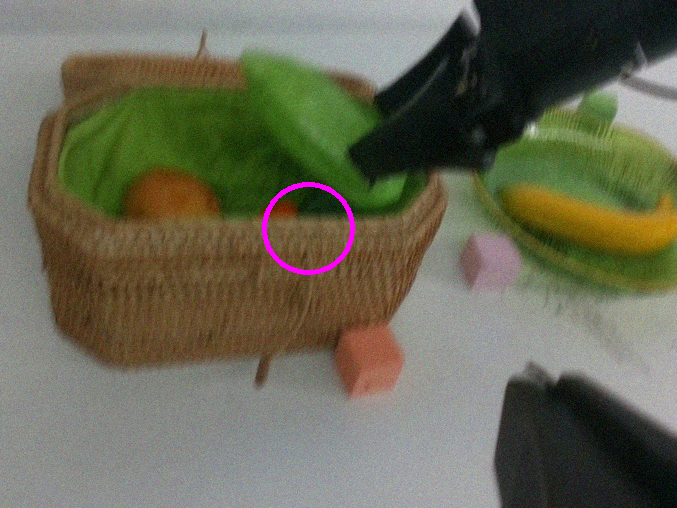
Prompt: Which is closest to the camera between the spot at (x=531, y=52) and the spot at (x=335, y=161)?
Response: Of the spot at (x=335, y=161) and the spot at (x=531, y=52), the one nearer the lens is the spot at (x=531, y=52).

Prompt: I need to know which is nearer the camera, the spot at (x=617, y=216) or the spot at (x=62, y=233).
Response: From the camera's viewpoint, the closer of the spot at (x=617, y=216) and the spot at (x=62, y=233) is the spot at (x=62, y=233).

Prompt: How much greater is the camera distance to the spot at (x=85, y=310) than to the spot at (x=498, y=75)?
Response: How much farther the spot at (x=85, y=310) is than the spot at (x=498, y=75) from the camera: 60 mm.

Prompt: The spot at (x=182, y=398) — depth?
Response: From the lens, the spot at (x=182, y=398) is about 425 mm away.

